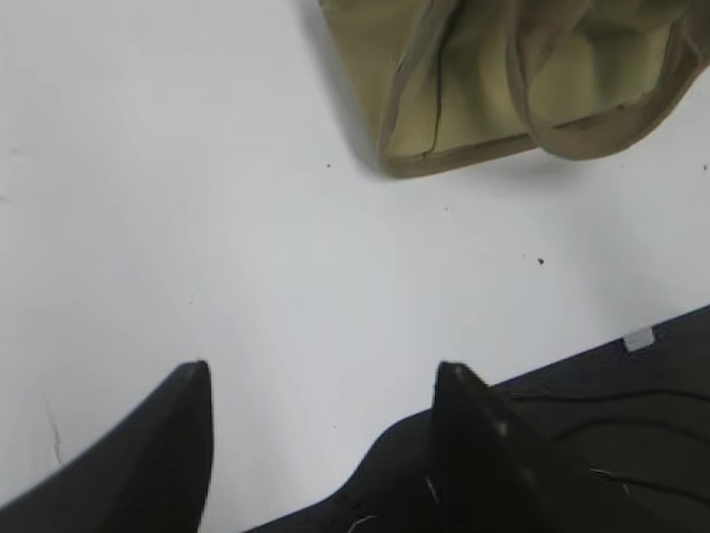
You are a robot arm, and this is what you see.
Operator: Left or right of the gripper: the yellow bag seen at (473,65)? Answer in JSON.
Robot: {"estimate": "right"}
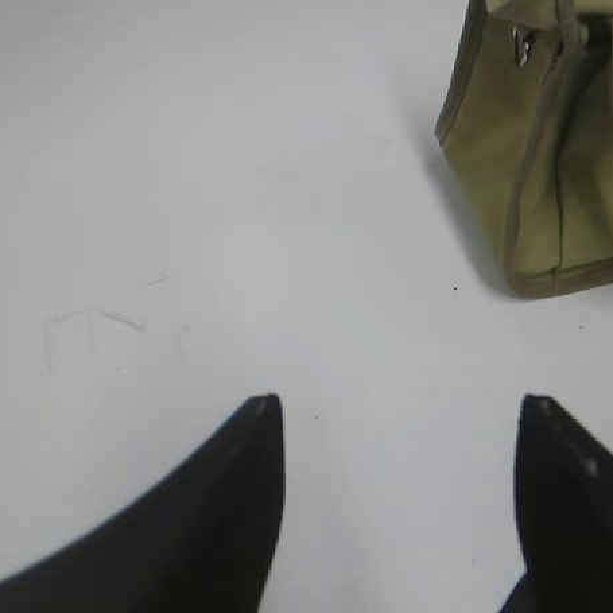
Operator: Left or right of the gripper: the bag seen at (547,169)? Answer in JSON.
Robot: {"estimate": "right"}
